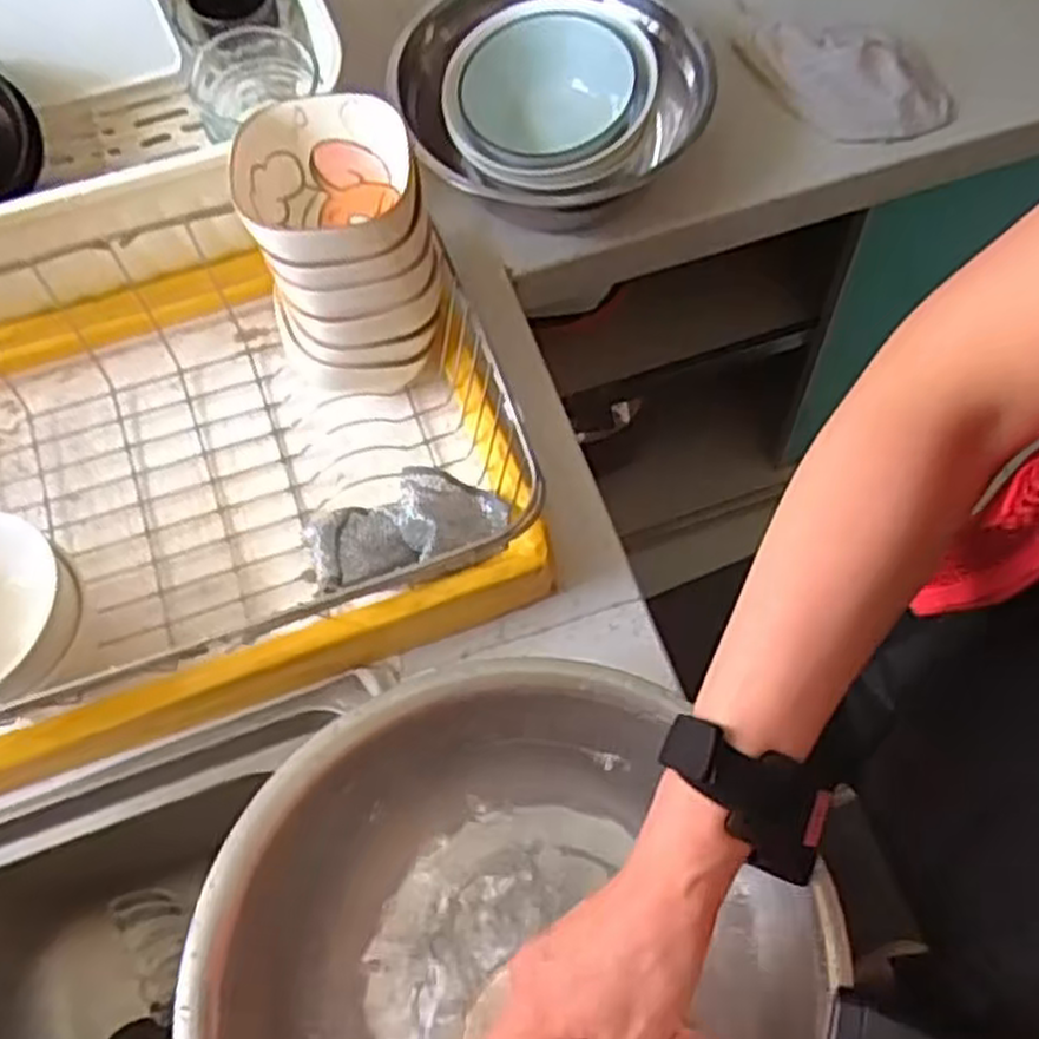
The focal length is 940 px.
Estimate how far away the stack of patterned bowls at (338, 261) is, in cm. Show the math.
Opposite edges: (304, 97), (390, 394)
Actual size ≈ 18.7 cm
Apparent size = √((390 - 304)² + (394 - 97)²) = 309 px
Depth = focal length × actual size / apparent size = 940 × 18.7 / 309 = 56.9 cm
